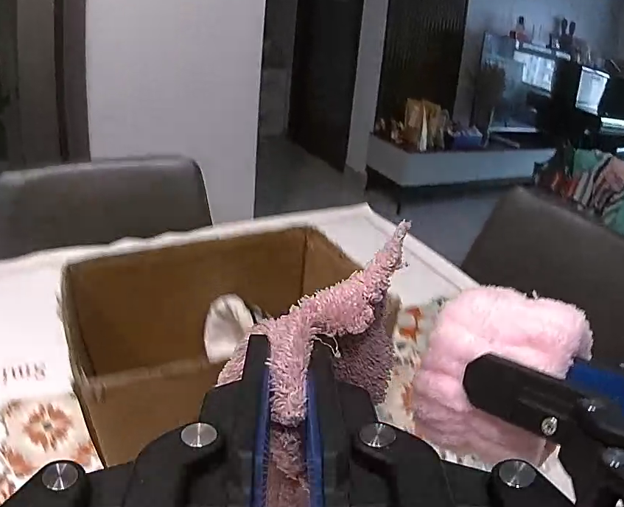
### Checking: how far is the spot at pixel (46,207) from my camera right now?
615 millimetres

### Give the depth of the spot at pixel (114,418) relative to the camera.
247 millimetres

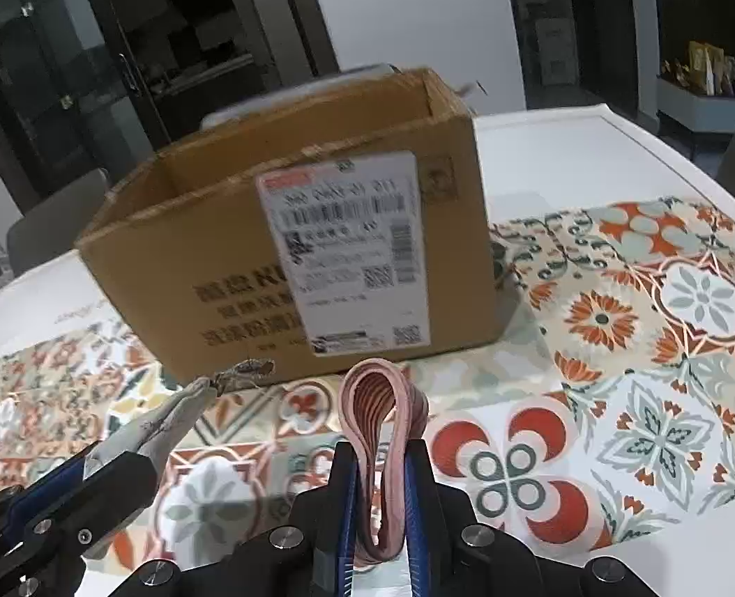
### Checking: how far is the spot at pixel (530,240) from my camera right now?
341 millimetres

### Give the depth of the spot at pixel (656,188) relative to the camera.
361 millimetres

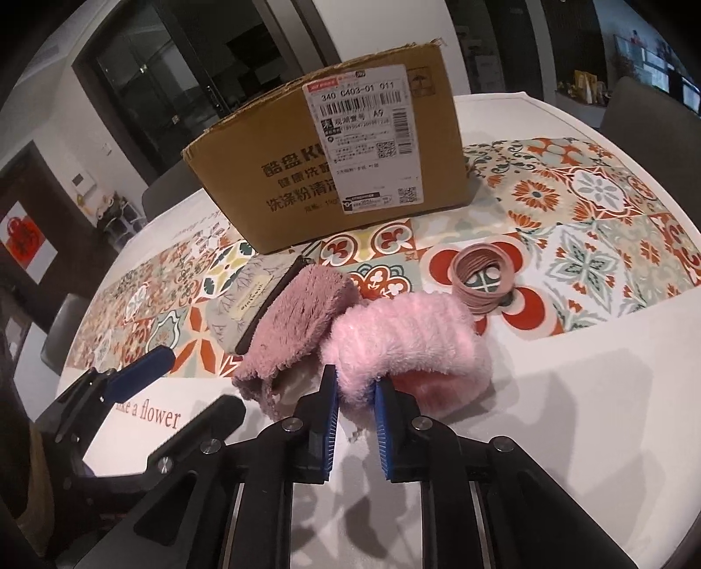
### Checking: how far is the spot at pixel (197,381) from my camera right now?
216 millimetres

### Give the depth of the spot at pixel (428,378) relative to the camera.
119 millimetres

